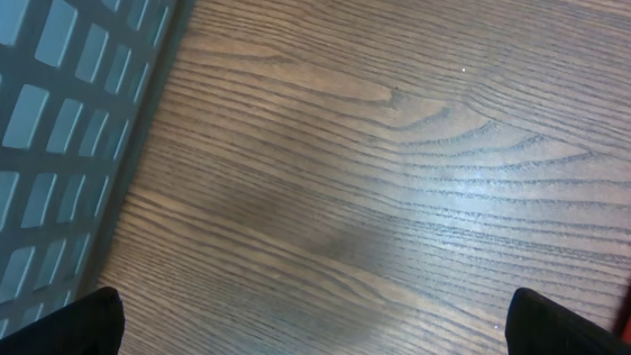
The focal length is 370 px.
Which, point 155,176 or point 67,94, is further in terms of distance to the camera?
point 155,176

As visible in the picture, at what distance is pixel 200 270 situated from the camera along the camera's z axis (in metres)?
0.26

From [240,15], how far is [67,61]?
5.47 inches

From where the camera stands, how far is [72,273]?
211mm

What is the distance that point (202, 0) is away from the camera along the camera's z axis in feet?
0.88

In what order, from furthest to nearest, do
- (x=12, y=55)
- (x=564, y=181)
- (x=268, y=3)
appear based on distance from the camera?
(x=268, y=3), (x=564, y=181), (x=12, y=55)

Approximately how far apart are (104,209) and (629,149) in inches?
13.35

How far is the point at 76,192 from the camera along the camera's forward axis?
0.19m

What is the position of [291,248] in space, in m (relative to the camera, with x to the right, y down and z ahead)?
(-0.017, 0.049, 0.250)

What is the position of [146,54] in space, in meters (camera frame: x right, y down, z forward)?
(-0.102, -0.074, 0.218)

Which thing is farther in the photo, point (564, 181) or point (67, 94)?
point (564, 181)

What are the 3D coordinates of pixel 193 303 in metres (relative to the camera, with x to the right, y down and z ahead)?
(-0.086, 0.089, 0.254)

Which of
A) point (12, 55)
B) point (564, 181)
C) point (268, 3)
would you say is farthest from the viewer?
point (268, 3)

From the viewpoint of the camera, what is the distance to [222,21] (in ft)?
0.87

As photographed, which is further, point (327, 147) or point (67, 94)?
point (327, 147)

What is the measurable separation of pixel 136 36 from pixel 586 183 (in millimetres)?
290

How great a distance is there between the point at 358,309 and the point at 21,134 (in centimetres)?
20.7

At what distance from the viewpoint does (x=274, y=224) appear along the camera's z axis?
0.828ft

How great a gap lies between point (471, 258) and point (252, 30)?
0.22 meters

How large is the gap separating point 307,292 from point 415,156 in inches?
4.64

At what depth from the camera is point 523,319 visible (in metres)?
0.08

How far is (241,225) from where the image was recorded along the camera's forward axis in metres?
0.25

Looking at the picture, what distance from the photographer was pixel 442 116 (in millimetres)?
247
